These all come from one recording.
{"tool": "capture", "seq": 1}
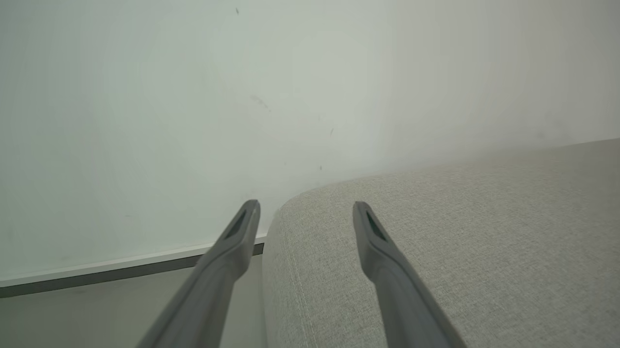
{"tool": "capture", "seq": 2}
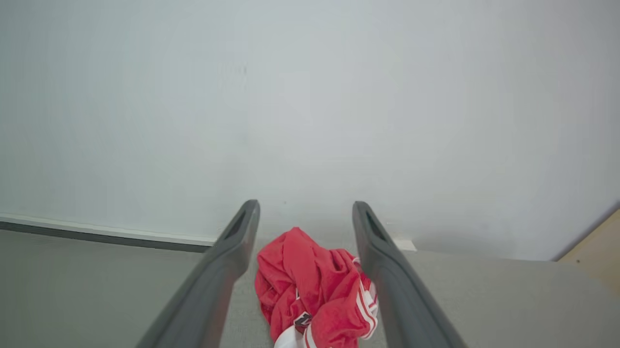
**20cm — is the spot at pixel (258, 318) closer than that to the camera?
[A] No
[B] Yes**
A

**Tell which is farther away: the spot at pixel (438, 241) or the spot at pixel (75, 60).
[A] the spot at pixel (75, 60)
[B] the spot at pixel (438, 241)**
B

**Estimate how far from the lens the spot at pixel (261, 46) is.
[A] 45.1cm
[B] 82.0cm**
A

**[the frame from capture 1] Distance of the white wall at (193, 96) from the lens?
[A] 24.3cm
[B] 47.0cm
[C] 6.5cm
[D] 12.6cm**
B

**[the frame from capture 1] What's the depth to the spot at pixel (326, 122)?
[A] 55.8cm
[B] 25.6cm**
A

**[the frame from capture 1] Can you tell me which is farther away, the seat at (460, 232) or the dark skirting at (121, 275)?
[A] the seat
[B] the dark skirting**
B

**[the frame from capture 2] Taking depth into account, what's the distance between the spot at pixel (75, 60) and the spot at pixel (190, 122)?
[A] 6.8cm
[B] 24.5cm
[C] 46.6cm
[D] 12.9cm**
B

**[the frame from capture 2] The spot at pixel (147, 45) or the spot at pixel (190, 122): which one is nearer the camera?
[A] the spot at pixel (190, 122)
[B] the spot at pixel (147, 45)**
B

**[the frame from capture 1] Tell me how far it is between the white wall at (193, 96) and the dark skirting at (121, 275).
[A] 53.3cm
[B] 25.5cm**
A

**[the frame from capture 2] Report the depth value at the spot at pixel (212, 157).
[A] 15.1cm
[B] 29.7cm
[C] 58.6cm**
C

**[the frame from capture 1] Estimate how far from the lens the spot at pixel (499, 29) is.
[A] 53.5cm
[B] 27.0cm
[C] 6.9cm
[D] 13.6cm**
A

